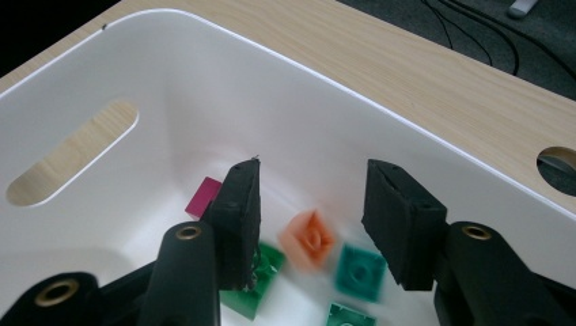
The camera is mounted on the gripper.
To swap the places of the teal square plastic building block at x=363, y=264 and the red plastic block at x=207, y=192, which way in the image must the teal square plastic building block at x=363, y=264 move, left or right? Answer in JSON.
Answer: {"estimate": "left"}
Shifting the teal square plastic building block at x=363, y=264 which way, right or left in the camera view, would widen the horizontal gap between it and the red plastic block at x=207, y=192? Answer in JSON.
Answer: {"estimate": "right"}
